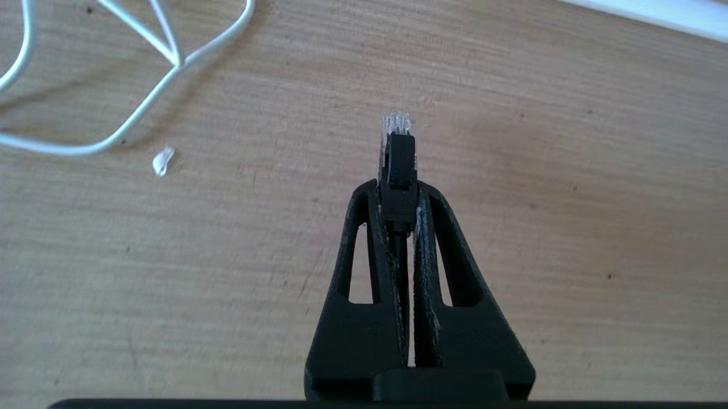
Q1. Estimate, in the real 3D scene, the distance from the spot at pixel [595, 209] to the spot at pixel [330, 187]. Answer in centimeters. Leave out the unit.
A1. 12.0

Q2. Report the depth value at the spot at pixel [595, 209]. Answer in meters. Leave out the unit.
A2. 0.167

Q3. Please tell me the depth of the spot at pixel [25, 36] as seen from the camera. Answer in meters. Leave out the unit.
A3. 0.135

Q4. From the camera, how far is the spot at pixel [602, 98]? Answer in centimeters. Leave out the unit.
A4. 16.8

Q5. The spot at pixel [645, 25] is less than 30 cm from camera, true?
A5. Yes.

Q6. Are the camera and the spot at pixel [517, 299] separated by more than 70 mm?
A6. Yes.

